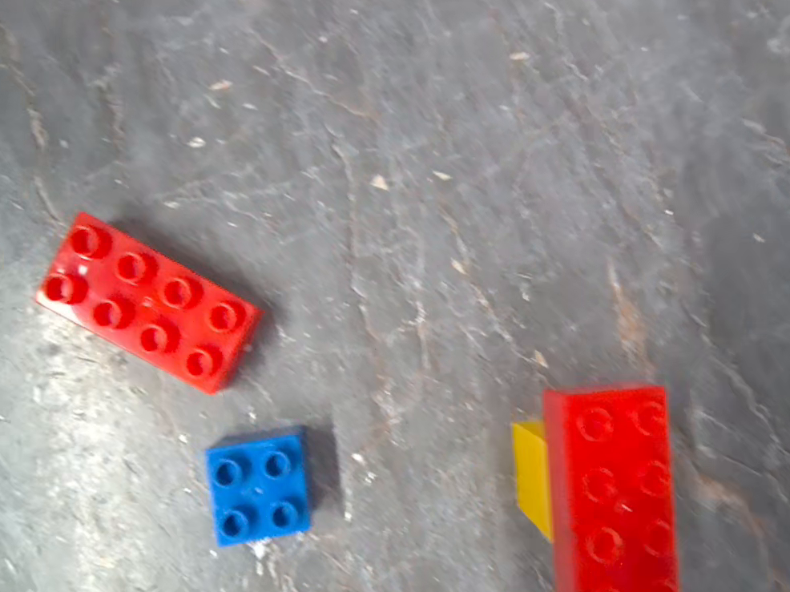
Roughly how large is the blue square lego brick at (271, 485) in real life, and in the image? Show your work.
Actual size ~ 3.2 cm
Edges: (211, 494), (307, 480)
Apparent size = sqrt((307 - 211)**2 + (494 - 480)**2) = 97 px
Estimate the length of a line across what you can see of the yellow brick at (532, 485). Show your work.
Actual size ~ 3.6 cm
Edges: (528, 421), (535, 525)
Apparent size = sqrt((535 - 528)**2 + (525 - 421)**2) = 104 px
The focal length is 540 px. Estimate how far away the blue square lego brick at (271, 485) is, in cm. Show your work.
Distance from the camera = focal length * actual size / apparent size = 540 * 3.2 / 97 = 17.8 cm
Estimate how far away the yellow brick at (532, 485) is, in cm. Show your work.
Distance from the camera = focal length * actual size / apparent size = 540 * 3.6 / 104 = 18.7 cm
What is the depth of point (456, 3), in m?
0.206
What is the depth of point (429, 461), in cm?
20.8
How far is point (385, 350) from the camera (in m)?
0.205
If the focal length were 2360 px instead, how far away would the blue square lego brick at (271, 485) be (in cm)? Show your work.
Distance from the camera = focal length * actual size / apparent size = 2360 * 3.2 / 97 = 77.9 cm
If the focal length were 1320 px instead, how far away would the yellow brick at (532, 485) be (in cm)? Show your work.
Distance from the camera = focal length * actual size / apparent size = 1320 * 3.6 / 104 = 45.7 cm
